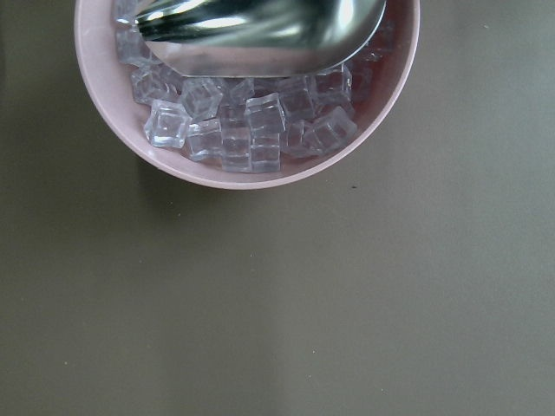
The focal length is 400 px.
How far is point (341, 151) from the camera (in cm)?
22.5
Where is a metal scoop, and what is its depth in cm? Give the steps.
Pixel: (259, 25)
Opposite edges: (142, 39), (368, 39)
Apparent size = 368 - 142 = 226 px
True size: about 13.6 cm
Distance from the camera = focal length * true size / apparent size = 400 * 13.6 / 226 = 24.1 cm
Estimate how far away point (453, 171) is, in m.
0.316
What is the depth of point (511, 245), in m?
0.311
